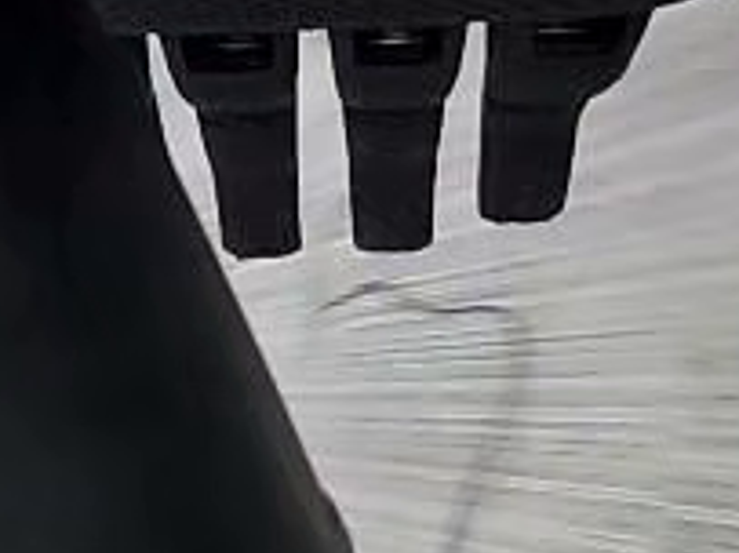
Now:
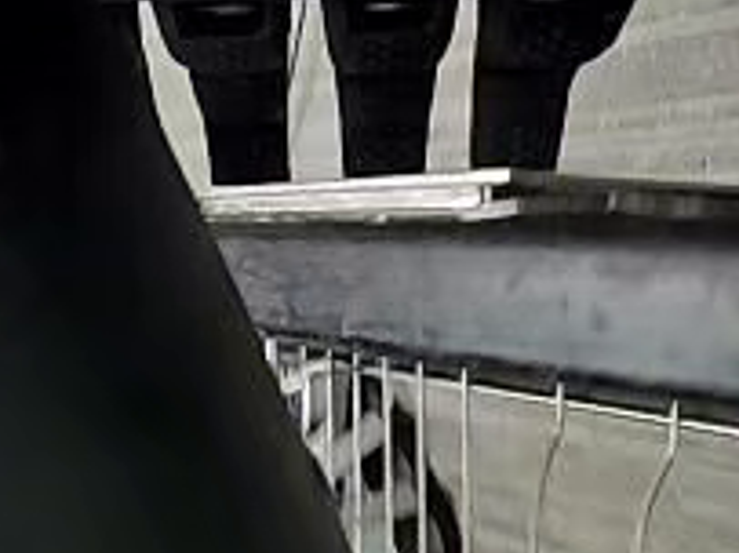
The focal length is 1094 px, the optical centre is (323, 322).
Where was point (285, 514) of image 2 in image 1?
on the gripper
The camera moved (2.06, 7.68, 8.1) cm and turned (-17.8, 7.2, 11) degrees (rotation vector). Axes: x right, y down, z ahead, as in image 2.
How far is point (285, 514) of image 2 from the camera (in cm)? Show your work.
Match in image 1: it moves with the camera, so can't triangulate
Depth by eye: about 7.0 cm
